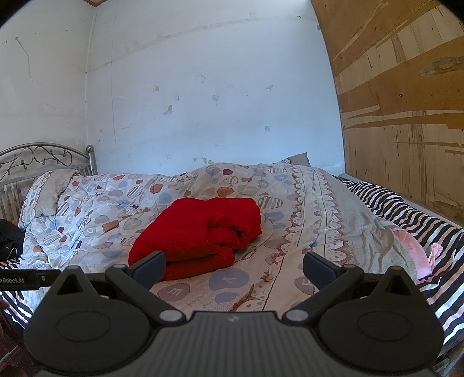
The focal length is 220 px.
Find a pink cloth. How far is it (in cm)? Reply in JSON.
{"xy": [408, 241], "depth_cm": 33.5}
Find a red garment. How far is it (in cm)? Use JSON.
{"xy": [197, 233], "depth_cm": 37.8}
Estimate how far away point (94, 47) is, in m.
1.517
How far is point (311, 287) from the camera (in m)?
0.244
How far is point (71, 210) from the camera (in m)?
0.778
